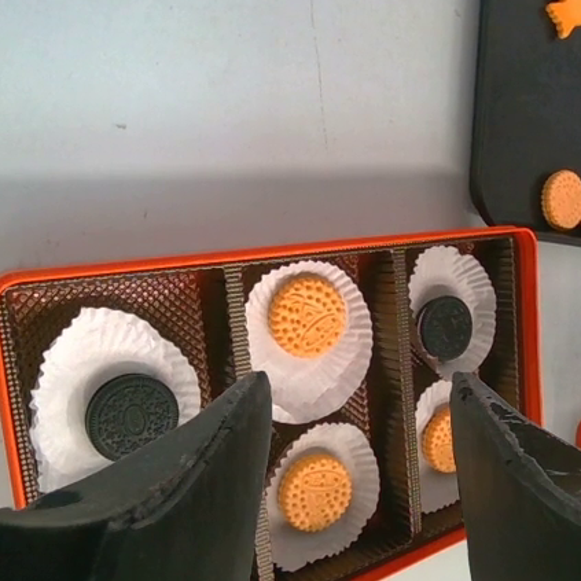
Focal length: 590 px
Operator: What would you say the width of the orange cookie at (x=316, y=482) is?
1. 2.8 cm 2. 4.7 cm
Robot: 2
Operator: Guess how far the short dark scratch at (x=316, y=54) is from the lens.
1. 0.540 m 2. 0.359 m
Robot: 2
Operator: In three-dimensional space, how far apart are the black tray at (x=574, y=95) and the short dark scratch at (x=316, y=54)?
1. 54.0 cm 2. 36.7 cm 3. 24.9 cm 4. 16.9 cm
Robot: 3
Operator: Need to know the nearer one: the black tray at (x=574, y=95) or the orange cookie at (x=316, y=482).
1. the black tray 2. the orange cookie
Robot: 2
